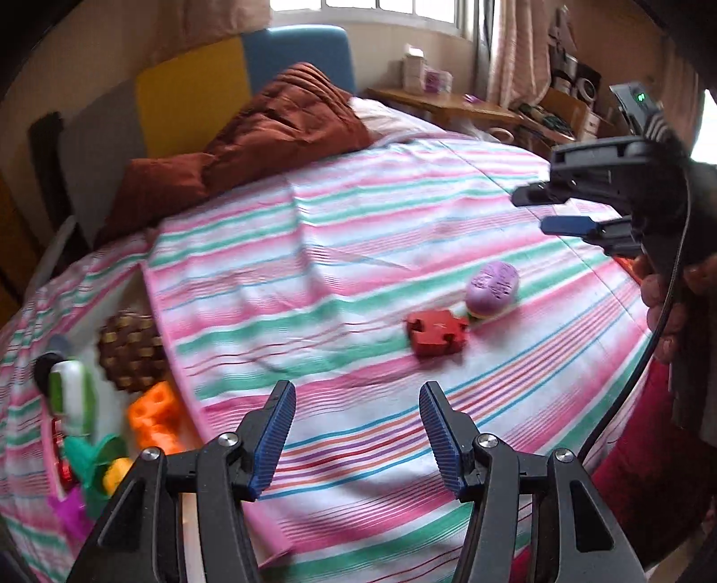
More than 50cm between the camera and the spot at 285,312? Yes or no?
No
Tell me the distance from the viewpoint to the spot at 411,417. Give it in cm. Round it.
17cm
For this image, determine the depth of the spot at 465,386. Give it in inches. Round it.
7in
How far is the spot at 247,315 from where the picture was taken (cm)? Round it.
22cm
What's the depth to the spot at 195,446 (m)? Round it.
0.15m
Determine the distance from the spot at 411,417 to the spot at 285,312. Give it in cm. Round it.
13cm
